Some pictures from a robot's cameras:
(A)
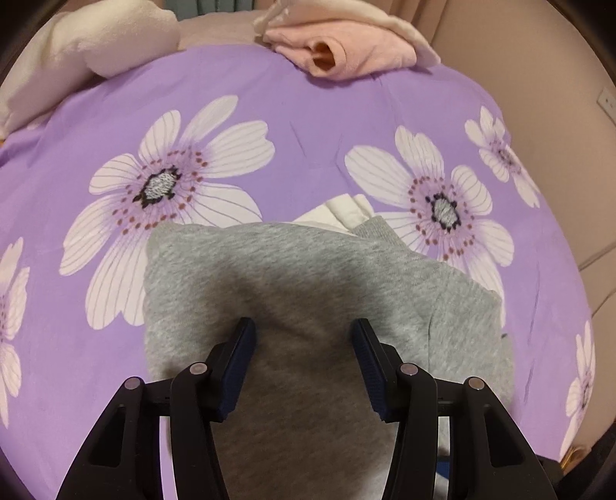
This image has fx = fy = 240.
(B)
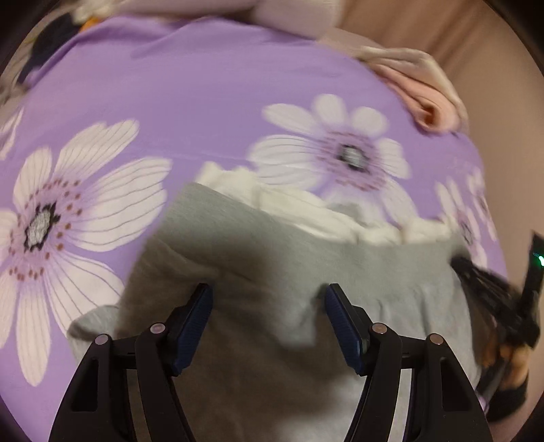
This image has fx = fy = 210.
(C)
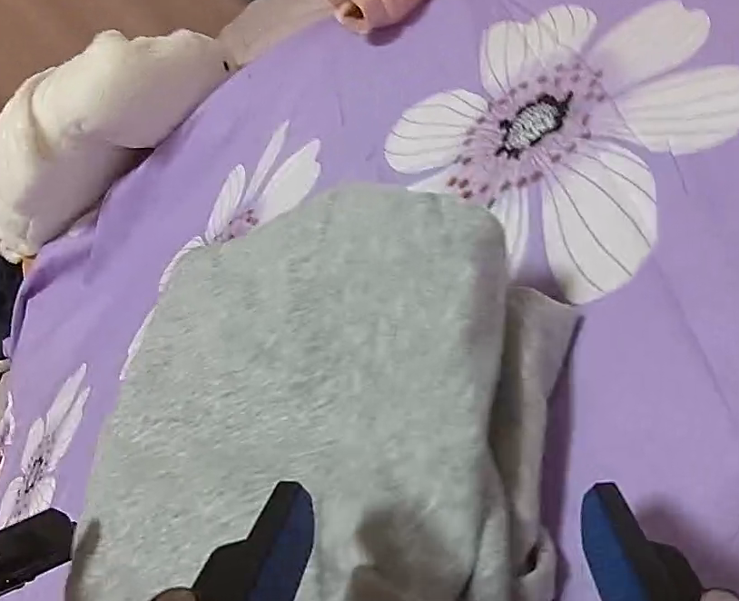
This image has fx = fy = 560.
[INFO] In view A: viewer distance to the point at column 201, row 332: 10.4 centimeters
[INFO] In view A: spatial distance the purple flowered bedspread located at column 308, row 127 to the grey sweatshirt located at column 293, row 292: 20.0 centimeters
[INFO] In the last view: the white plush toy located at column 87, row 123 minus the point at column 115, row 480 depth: 32.0 centimeters
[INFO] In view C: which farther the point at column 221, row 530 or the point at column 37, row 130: the point at column 37, row 130
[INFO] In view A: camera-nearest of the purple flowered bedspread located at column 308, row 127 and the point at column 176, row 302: the point at column 176, row 302
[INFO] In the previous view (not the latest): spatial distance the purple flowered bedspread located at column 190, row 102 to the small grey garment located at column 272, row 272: 20.1 centimeters
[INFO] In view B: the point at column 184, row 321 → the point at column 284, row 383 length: 6.7 centimeters
